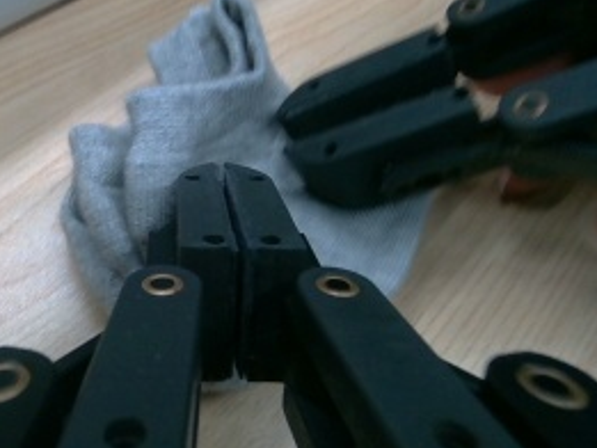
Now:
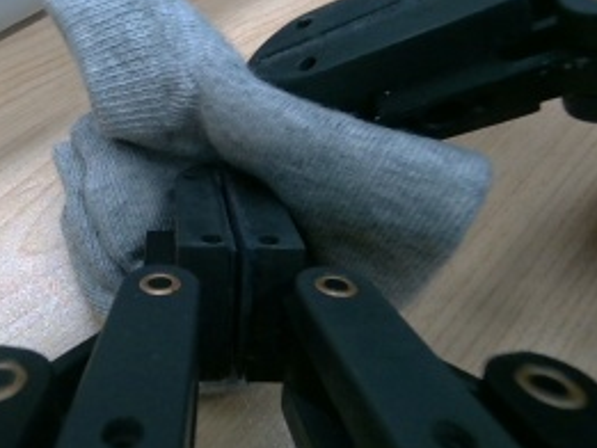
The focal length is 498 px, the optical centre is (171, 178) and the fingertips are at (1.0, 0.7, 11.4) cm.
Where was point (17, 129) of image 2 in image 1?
[44, 112]
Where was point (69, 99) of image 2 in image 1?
[92, 86]
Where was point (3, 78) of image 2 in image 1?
[27, 64]
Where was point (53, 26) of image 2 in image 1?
[73, 16]
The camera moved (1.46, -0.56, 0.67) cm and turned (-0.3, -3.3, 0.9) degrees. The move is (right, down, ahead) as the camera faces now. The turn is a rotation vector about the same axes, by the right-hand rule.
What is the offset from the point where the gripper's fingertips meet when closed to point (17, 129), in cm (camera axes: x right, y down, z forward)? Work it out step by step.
In image 1: (44, 112)
Lens distortion: small
With the camera's turn undone = (44, 112) rotated by (0.3, 3.3, -0.9) degrees = (73, 112)
Disparity in x = 73 − 17 = 56 px
Pixels from centre = 73 − 171 = -98 px
Depth = (focal length × move right − pixels from centre × move ahead) ÷ disparity = (498 × 1.46 − (-98) × 0.67) ÷ 56 = (727.08 − (-65.66)) ÷ 56 = 792.74 ÷ 56 = 14.2 cm
Right of the camera = (x − centre x) × depth ÷ focal length = (17 − 171) × 14.2 ÷ 498 = -4.4 cm
Down from the camera = (y − centre y) × depth ÷ focal length = (129 − 178) × 14.2 ÷ 498 = -1.4 cm
Offset = (right, down, depth) − fingertips = (-4.4, -1.4, 14.2) − (1.0, 0.7, 11.4) = (-5.4, -2.1, 2.8) cm
Between the fingers? no
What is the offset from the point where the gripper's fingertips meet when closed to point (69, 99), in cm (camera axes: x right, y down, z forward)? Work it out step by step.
In image 1: (92, 86)
Lens distortion: small
With the camera's turn undone = (92, 86) rotated by (0.3, 3.3, -0.9) degrees = (120, 85)
Disparity in x = 120 − 69 = 51 px
Pixels from centre = 120 − 171 = -51 px
Depth = (focal length × move right − pixels from centre × move ahead) ÷ disparity = (498 × 1.46 − (-51) × 0.67) ÷ 51 = (727.08 − (-34.17)) ÷ 51 = 761.25 ÷ 51 = 14.9 cm
Right of the camera = (x − centre x) × depth ÷ focal length = (69 − 171) × 14.9 ÷ 498 = -3.1 cm
Down from the camera = (y − centre y) × depth ÷ focal length = (99 − 178) × 14.9 ÷ 498 = -2.4 cm
Offset = (right, down, depth) − fingertips = (-3.1, -2.4, 14.9) − (1.0, 0.7, 11.4) = (-4.1, -3.1, 3.5) cm
Between the fingers? no
